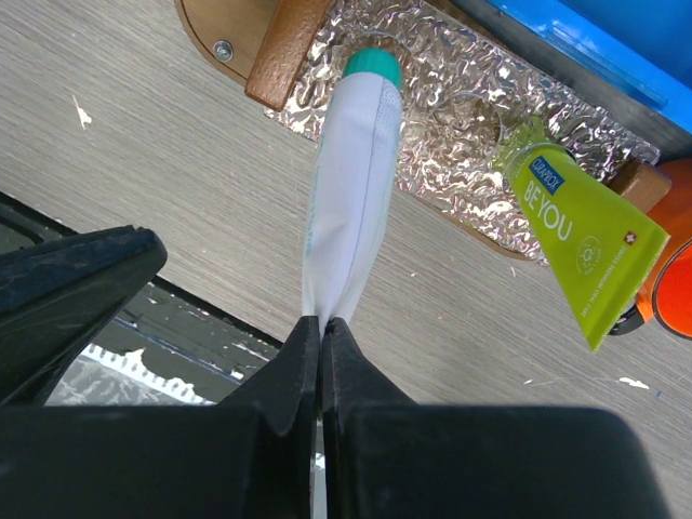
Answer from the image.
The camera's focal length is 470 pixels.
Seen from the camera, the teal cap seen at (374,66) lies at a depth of 20 centimeters.
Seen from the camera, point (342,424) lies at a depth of 4 centimeters.
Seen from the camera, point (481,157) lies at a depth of 23 centimeters.
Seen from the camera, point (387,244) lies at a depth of 36 centimeters.
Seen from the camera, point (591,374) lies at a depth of 42 centimeters.
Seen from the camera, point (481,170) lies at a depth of 23 centimeters.
